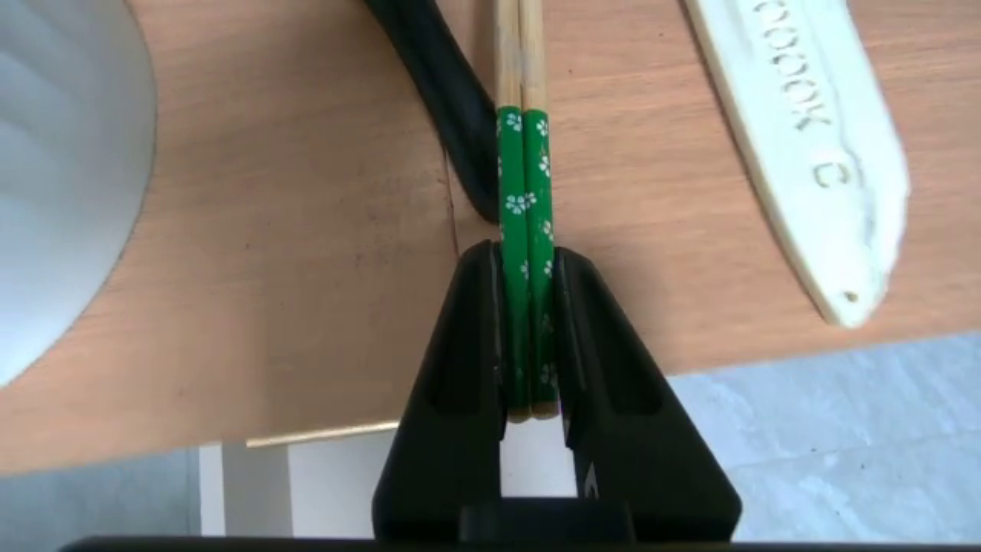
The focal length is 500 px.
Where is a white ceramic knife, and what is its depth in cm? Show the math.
Position in the image: (805, 146)
Opposite edges: (749, 172), (891, 116)
Span in the image = √((891 - 749)² + (172 - 116)²) = 153 px
Physical span ≈ 4.4 cm
Depth = focal length · physical span / span in the image = 500 · 4.4 / 153 = 14.4 cm
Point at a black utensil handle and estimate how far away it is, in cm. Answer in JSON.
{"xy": [437, 100], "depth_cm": 15.4}
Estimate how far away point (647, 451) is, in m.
0.073
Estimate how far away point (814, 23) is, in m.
0.152
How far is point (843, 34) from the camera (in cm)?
15.1
